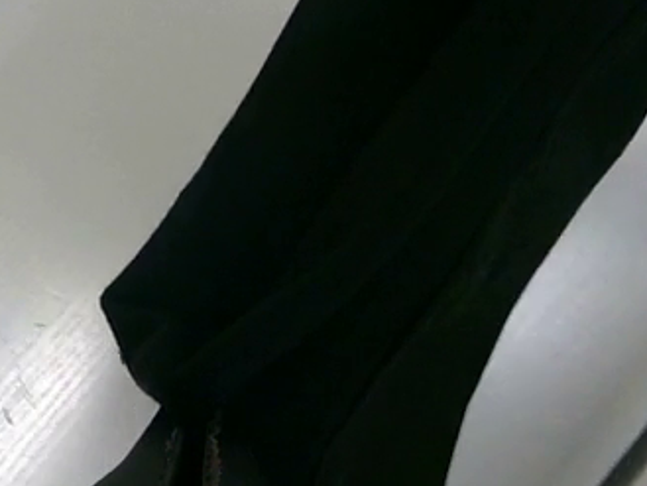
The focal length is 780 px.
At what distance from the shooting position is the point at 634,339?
46.0 centimetres

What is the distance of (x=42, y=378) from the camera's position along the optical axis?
37.6cm

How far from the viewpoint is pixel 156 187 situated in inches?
15.85

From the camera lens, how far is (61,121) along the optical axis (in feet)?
1.295

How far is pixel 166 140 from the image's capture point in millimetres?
407

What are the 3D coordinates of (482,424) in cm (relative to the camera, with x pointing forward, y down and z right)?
(43.2, 10.0, 8.7)

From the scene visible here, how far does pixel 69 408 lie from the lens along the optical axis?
0.377 metres

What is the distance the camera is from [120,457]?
381 millimetres

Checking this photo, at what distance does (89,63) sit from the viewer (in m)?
0.402

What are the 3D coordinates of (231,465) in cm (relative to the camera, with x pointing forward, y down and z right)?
(10.4, 3.1, -1.3)

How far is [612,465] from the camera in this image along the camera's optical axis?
1.469 feet

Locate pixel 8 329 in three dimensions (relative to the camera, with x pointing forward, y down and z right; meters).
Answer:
(0.375, 0.043, -0.160)
